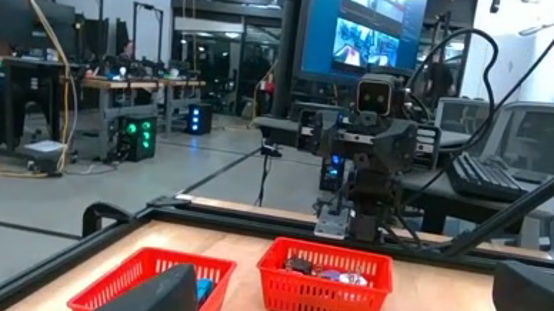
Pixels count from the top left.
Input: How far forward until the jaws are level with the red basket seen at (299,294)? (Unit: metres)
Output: 0.358 metres
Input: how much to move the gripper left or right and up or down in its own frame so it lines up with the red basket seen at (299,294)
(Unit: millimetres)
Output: 13 millimetres left, 227 millimetres down
